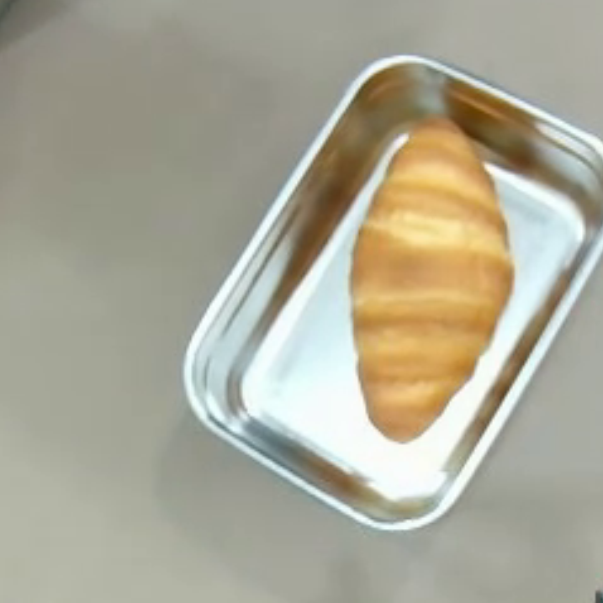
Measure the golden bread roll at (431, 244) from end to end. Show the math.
Actual span ≈ 13.5 cm
Edges: (431, 122), (431, 425)
Span in the image = 425 − 122 = 303 px
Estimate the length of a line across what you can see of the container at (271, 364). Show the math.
Actual span ≈ 13.8 cm
Edges: (272, 207), (536, 365)
Span in the image = √((536 − 272)² + (365 − 207)²) = 308 px
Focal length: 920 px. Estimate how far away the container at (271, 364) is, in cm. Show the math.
Depth = focal length × actual span / span in the image = 920 × 13.8 / 308 = 41.2 cm
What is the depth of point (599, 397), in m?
0.402
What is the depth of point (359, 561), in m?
0.415
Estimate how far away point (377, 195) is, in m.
0.394
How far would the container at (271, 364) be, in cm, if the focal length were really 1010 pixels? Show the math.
Depth = focal length × actual span / span in the image = 1010 × 13.8 / 308 = 45.3 cm
